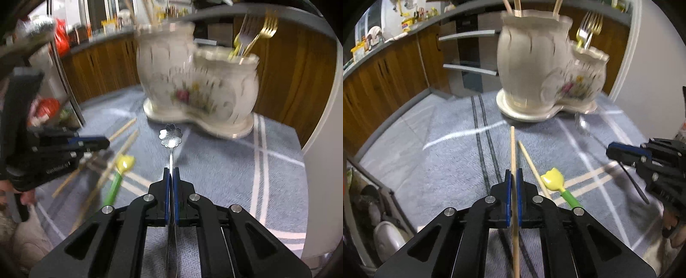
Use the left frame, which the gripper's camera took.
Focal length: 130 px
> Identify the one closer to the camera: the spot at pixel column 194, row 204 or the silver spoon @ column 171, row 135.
the spot at pixel column 194, row 204
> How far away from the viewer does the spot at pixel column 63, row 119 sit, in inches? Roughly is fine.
about 29 in
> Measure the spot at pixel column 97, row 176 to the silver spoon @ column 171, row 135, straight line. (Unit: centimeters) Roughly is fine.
about 12 cm
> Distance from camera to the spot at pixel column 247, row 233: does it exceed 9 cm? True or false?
false
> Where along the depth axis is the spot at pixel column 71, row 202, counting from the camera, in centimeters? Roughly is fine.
about 13 cm
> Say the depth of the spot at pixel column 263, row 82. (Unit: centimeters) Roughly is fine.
about 33 cm
